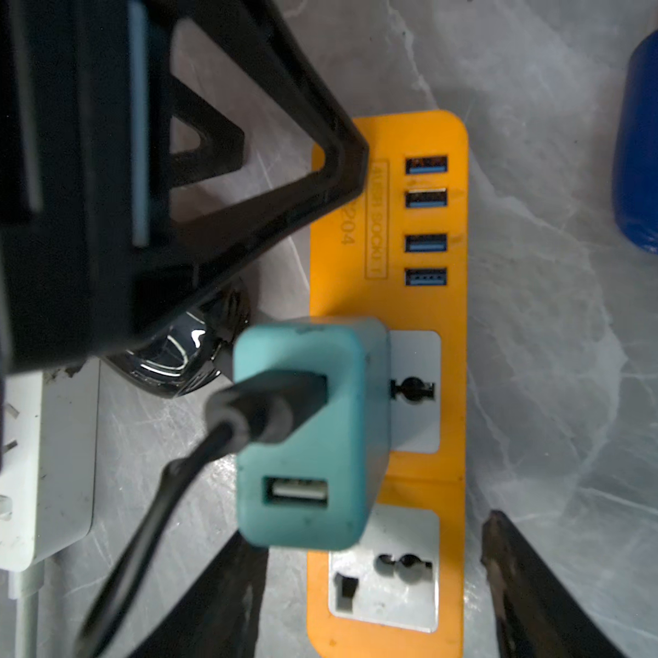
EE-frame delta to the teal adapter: Left: 1.4 cm / up: 2.6 cm / back: 0.8 cm.
